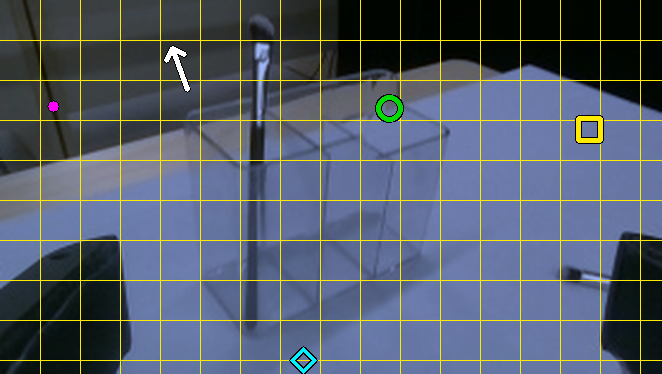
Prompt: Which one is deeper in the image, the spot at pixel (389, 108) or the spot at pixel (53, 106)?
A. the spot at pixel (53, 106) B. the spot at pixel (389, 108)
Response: A. the spot at pixel (53, 106)

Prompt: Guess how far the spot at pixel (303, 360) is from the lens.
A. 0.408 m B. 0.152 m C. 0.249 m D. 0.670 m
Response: C. 0.249 m

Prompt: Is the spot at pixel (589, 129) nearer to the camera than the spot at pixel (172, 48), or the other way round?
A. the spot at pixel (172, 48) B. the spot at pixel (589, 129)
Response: B. the spot at pixel (589, 129)

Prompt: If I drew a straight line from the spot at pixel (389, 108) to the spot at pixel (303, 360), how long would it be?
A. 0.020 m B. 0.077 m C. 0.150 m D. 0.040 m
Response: C. 0.150 m

